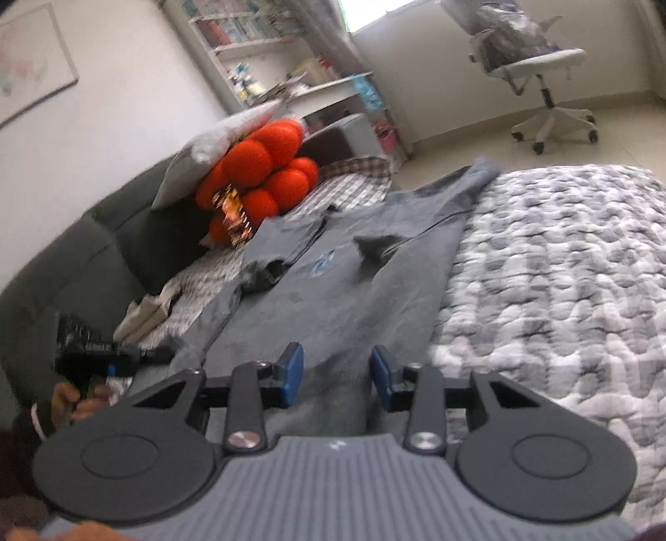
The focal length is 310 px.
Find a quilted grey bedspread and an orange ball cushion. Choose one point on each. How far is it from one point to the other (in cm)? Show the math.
Quilted grey bedspread: at (553, 299), depth ≈ 15.5 cm
Orange ball cushion: at (287, 187), depth ≈ 76.4 cm
Gap across the image ≈ 35.4 cm
Depth gap = 76.4 - 15.5 = 60.9 cm
Distance = sqrt(gap across the image^2 + depth gap^2) = sqrt(35.4^2 + 60.9^2) = 70.4 cm
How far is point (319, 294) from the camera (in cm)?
31.7
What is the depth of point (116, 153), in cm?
101.3
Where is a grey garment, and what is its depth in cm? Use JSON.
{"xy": [341, 284], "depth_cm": 30.7}
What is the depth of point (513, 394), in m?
0.064
